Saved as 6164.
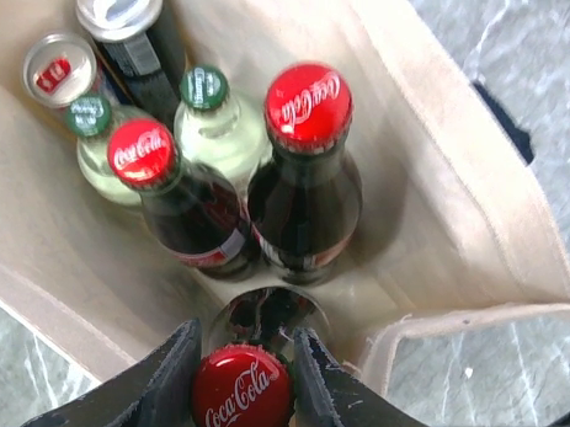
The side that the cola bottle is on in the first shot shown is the left.
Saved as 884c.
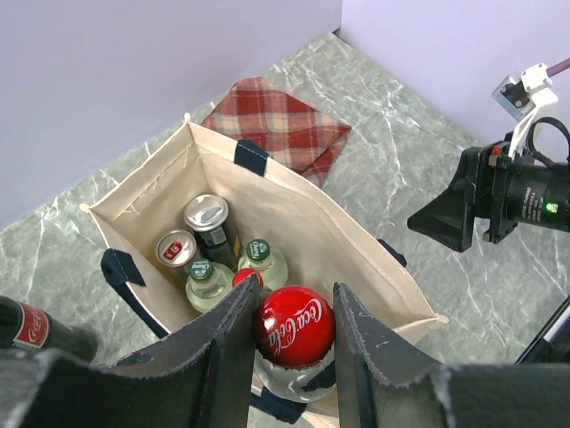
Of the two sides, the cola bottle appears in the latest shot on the left.
